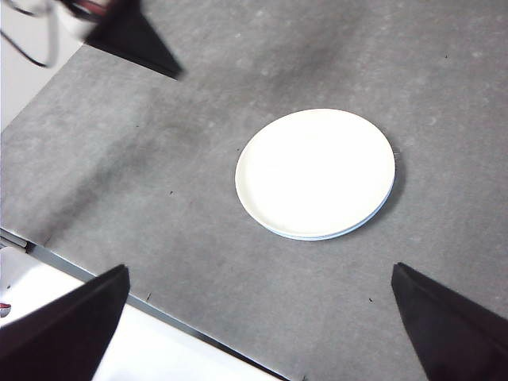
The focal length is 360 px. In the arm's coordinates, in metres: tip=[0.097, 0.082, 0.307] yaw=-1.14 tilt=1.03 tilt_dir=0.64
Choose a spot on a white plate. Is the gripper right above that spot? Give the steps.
White plate: pixel (314, 176)
Spot straight below the gripper: below the image
Error right in the image ≈ -0.017 m
Error up in the image ≈ 0.249 m
Image right, in the arm's axes = (cos(yaw), sin(yaw)) = (cos(-1.14), sin(-1.14)) = (0.418, -0.909)
Image up, in the arm's axes = (-sin(yaw), cos(yaw)) = (0.909, 0.418)
Move = error right * image right + error up * image up = -0.017 * (0.418, -0.909) + 0.249 * (0.909, 0.418) = (0.219, 0.120) m
New position = tip + move = (0.097, 0.082) + (0.219, 0.120) = (0.316, 0.202) m
Distance to move = sqrt(0.219^2 + 0.120^2) = 0.250 m
Lined up (within 0.02 m)? 0.250 >= 0.02, so no
